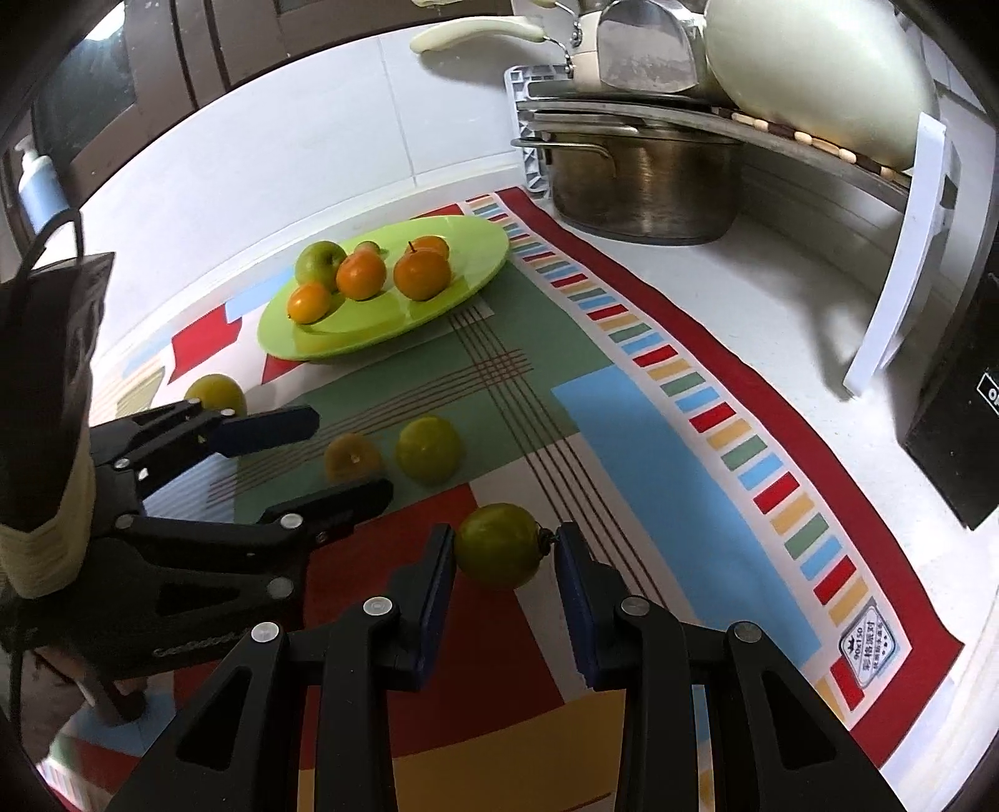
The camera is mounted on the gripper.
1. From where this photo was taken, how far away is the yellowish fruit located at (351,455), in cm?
About 15.6 centimetres from the camera.
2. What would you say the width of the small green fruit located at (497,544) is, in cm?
That'd be about 2.7 centimetres.
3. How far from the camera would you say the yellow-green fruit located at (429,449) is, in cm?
15.6 centimetres or so.
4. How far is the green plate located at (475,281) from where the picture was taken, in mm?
About 241 millimetres.
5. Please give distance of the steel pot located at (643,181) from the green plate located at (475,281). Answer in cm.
Just about 16.3 centimetres.
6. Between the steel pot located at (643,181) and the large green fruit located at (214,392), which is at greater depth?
Looks like the steel pot.
